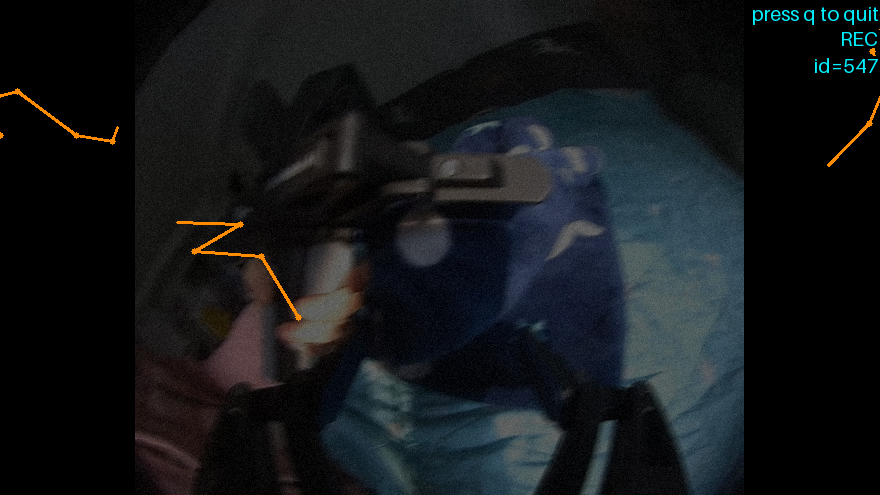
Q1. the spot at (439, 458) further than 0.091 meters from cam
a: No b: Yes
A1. b

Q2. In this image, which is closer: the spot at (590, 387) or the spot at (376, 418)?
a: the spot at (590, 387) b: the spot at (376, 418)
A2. a

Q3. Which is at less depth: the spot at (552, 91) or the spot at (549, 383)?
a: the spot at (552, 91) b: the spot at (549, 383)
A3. b

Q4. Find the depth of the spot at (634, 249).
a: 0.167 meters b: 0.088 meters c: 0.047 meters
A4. a

